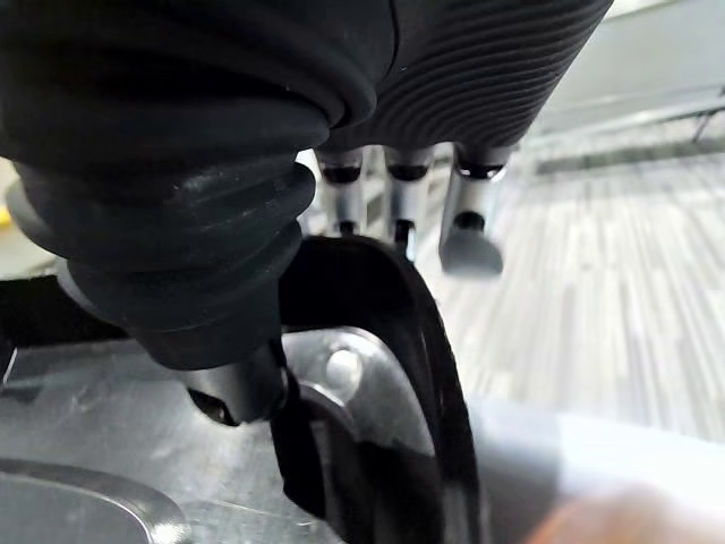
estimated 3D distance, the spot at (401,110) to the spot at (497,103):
1 in
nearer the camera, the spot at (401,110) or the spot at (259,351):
the spot at (259,351)
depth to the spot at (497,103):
3 in
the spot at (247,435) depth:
5 in
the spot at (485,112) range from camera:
4 in
